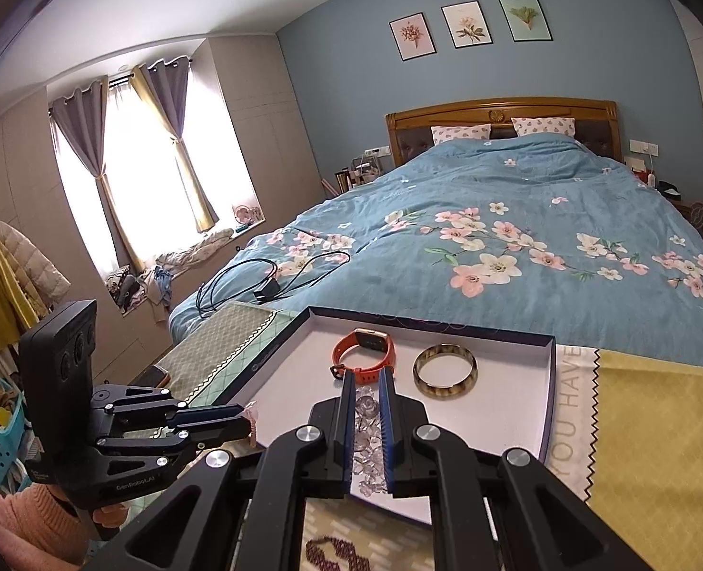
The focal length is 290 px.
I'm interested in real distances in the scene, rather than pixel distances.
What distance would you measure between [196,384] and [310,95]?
2.912 metres

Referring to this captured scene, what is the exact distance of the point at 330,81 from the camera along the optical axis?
7.334 feet

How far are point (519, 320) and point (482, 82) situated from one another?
2.058 metres

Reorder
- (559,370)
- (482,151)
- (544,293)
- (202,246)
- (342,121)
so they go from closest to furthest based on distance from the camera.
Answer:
1. (559,370)
2. (544,293)
3. (482,151)
4. (202,246)
5. (342,121)

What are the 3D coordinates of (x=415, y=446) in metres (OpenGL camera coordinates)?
(0.017, -0.044, -0.070)

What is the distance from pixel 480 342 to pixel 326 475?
0.243 m

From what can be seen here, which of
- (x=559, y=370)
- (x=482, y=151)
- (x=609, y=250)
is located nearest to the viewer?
(x=559, y=370)

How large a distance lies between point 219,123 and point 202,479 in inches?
110.12

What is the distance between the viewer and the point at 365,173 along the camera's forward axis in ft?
8.081

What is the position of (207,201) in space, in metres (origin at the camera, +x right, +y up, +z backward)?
(-1.276, 0.754, -2.297)

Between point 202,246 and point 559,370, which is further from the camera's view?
point 202,246

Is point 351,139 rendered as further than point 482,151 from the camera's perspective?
Yes

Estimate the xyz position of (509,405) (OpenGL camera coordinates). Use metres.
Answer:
(0.134, -0.100, -0.207)

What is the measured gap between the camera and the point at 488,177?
1067 mm

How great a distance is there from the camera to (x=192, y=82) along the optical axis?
1.943m

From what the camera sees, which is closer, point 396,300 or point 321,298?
point 396,300

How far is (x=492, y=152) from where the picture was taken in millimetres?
1484

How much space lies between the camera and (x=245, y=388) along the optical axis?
11.78 inches

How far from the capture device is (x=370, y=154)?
245.2cm

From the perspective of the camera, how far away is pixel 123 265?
176.4cm

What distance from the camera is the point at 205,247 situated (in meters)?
2.068

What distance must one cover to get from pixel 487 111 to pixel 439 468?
7.299 ft

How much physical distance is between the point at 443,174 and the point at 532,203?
0.557 m
